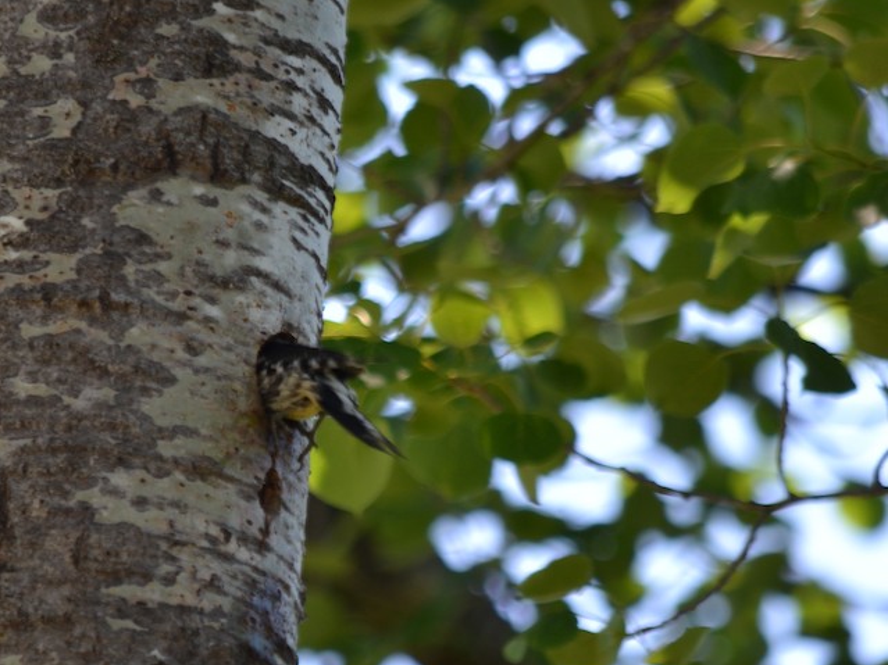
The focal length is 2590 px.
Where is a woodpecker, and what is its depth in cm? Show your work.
Position in the image: (313, 388)
Edge pixels: (259, 350), (400, 453)
Apparent size = sqrt((400 - 259)**2 + (453 - 350)**2) = 175 px
Actual size ~ 8.7 cm
Distance = focal length * actual size / apparent size = 2590 * 8.7 / 175 = 128.8 cm
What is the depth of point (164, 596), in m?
1.230
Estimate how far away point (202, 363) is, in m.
1.281
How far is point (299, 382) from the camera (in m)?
1.282
